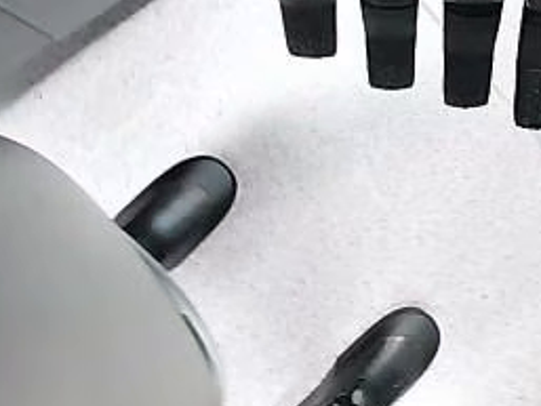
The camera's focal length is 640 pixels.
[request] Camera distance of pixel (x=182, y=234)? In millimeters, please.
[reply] ~571 mm
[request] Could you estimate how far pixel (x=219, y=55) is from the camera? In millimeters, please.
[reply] ~600 mm
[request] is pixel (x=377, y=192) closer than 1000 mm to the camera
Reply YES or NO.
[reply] YES
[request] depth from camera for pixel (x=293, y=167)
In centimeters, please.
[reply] ~60.6 cm
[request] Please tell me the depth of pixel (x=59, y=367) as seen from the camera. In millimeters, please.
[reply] ~179 mm
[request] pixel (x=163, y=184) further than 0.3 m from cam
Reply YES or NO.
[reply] YES
